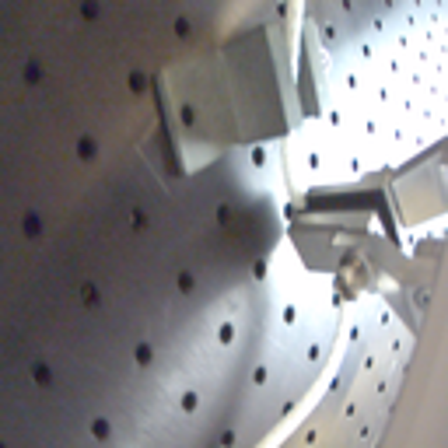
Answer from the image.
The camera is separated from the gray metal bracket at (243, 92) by 5 inches.
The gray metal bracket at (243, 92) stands 1 inch high.
